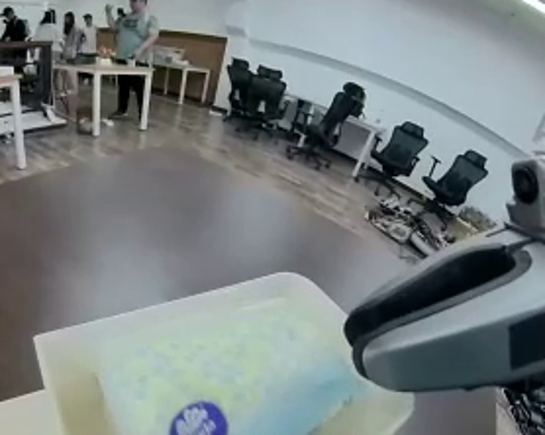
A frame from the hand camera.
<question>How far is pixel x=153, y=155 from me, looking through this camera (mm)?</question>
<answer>Approx. 646 millimeters.</answer>
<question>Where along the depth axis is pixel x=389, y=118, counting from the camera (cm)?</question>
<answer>Approx. 486.8 centimeters.</answer>
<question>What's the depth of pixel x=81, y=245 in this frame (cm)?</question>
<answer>Approx. 31.3 centimeters.</answer>
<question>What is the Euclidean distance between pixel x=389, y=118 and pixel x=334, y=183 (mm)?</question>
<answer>Approx. 1717 millimeters.</answer>
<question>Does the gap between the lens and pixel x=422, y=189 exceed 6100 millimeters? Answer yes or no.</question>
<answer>No.</answer>
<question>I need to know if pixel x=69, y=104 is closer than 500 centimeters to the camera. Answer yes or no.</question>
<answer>Yes.</answer>
